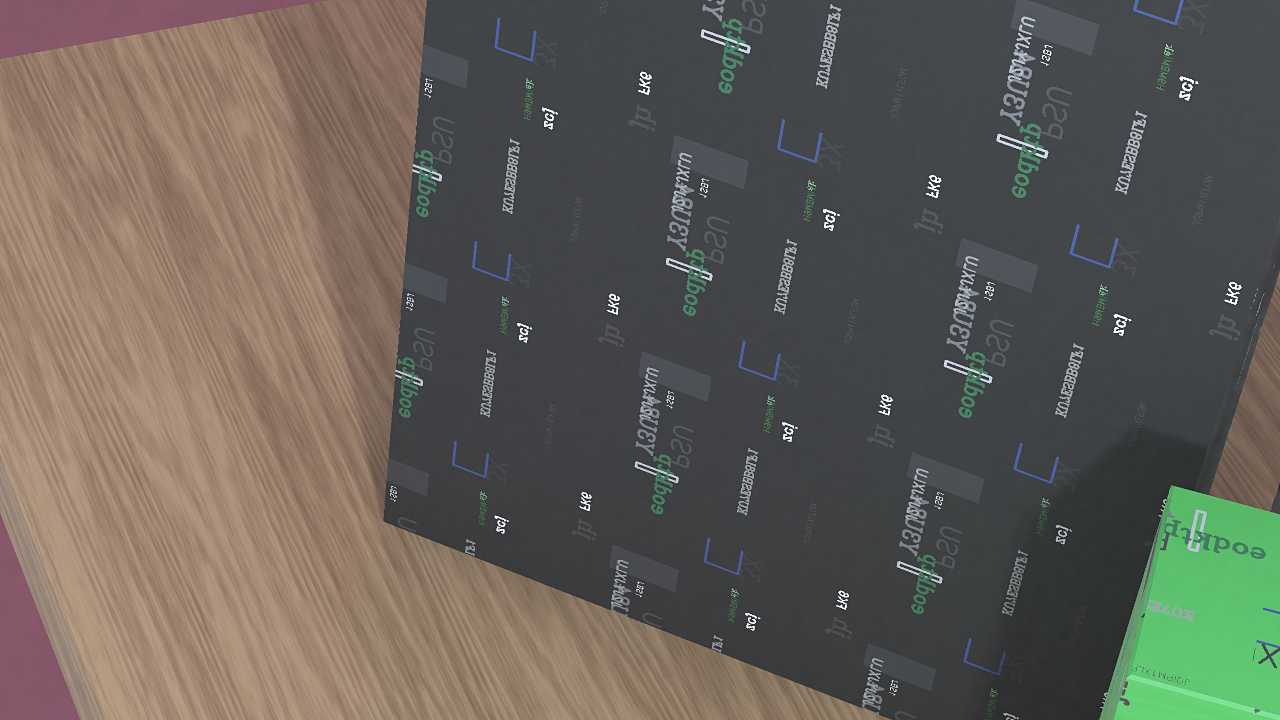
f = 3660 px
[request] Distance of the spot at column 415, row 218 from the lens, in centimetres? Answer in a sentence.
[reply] Seen from the camera, the spot at column 415, row 218 lies at a depth of 96.5 cm.
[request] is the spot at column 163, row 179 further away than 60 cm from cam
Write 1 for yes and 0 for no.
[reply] 1
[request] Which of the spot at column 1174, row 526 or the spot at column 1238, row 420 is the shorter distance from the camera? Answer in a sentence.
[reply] For the spot at column 1174, row 526 versus the spot at column 1238, row 420, closer to the camera is the spot at column 1174, row 526.
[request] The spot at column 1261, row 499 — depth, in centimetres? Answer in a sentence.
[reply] From the lens, the spot at column 1261, row 499 is about 109.5 cm away.
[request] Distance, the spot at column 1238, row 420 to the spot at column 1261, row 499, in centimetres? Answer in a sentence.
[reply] In the real scene, the spot at column 1238, row 420 and the spot at column 1261, row 499 are separated by 3.3 cm, point to point.
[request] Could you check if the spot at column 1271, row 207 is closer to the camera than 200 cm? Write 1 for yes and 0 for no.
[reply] 1
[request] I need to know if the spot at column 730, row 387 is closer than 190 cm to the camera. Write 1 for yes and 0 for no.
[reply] 1
